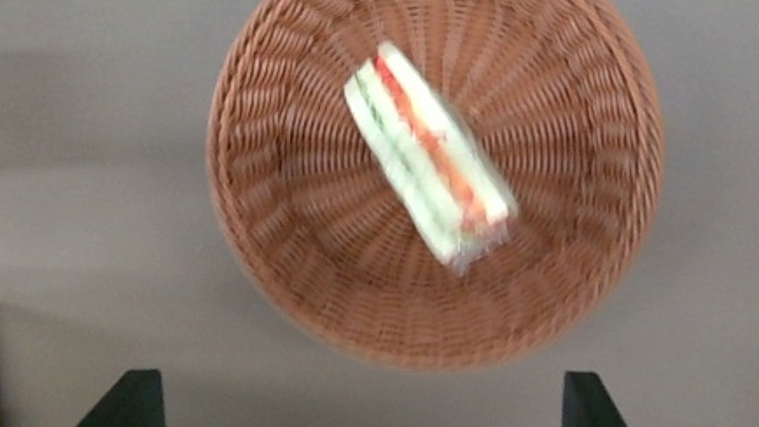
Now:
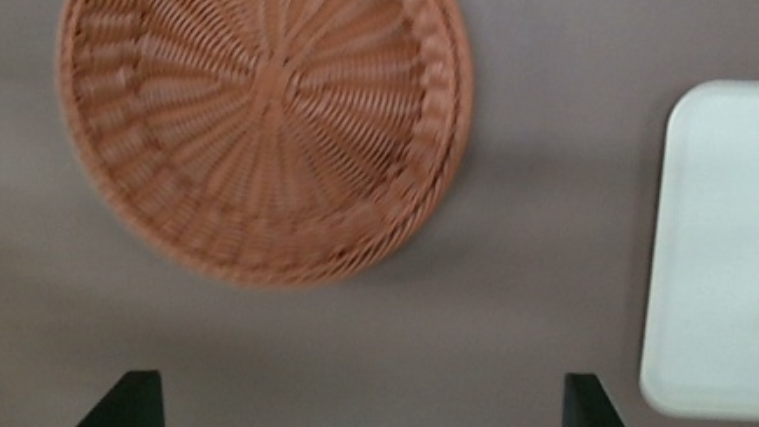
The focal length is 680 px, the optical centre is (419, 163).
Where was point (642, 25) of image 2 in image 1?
out of view
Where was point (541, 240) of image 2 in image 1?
[709, 297]
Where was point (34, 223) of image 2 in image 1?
[162, 311]
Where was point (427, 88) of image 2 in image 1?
[599, 149]
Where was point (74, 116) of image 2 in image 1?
[227, 199]
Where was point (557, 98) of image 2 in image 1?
[725, 151]
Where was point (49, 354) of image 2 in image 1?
out of view
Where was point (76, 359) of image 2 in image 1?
out of view
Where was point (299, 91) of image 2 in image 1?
hidden
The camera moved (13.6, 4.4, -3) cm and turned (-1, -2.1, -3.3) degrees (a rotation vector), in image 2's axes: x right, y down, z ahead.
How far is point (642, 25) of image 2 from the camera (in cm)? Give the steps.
In image 1: out of view, so can't triangulate
Depth by eye ≈ 49.2 cm
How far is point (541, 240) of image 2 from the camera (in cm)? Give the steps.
In image 1: (709, 297)
Lens distortion: small
Without the rotation = (709, 297) rotated by (1, 2.1, 3.3) degrees = (730, 304)
Disparity in x = 730 - 541 = 189 px
Pixels from centre = 730 - 419 = 311 px
Depth = (focal length * move right - pixels from centre * move ahead) / disparity = (680 * 13.6 - 311 * (-3)) / 189 = (9248 - (-933)) / 189 = 10181 / 189 = 53.9 cm
